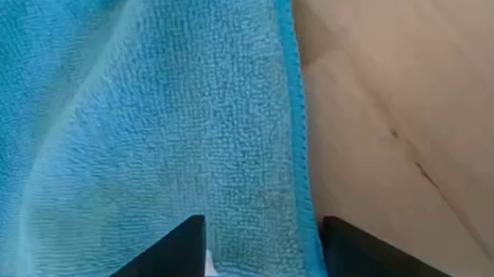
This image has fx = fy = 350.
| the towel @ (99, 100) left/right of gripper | Left. |
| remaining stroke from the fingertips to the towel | 2.9 cm. |
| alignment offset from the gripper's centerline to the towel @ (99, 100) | Left 6.1 cm and up 3.7 cm. |
